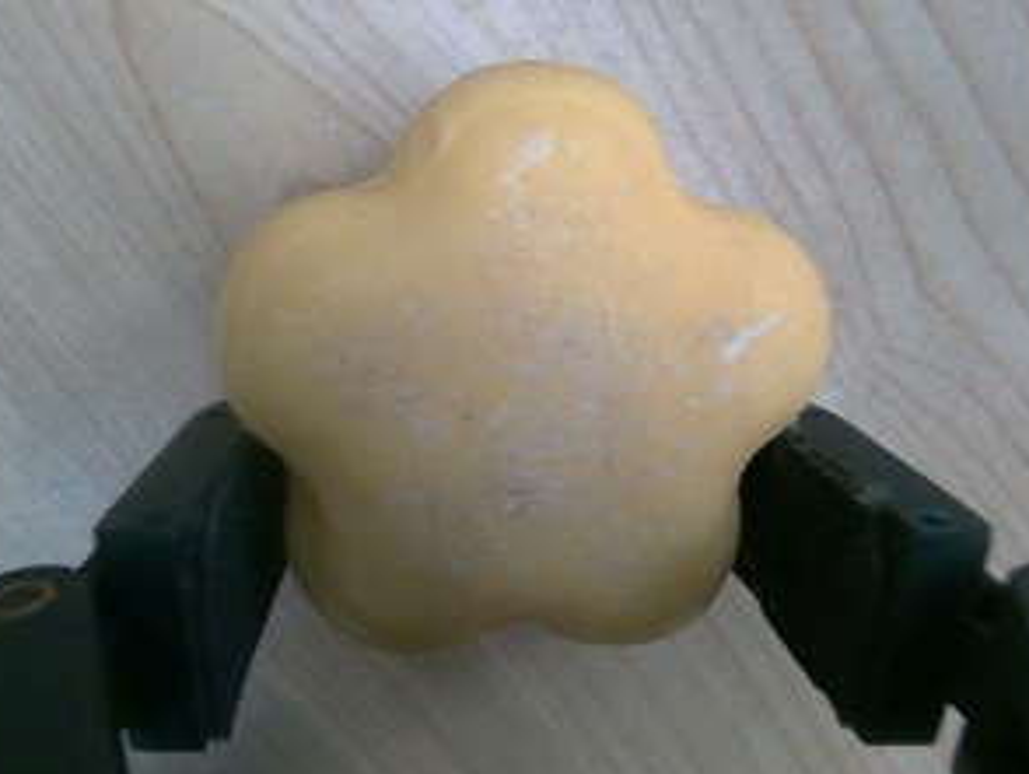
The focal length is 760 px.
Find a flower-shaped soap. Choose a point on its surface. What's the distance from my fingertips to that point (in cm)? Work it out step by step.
Where the fingertips would meet: pixel (524, 464), depth ≈ 11.2 cm
Flower-shaped soap: pixel (523, 337), depth ≈ 6.8 cm
Forward = object depth - fingertip depth = 6.8 - 11.2 = -4.4 cm
Right of the fingertips ≈ -0.4 cm
Down from the fingertips ≈ -1.4 cm
Straight-line distance = √(forward² + right² + down²) = √((-4.4)² + (-0.4)² + (-1.4)²) = 4.6 cm
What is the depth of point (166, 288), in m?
0.100
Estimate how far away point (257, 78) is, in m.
0.095
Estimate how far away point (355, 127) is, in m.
0.097
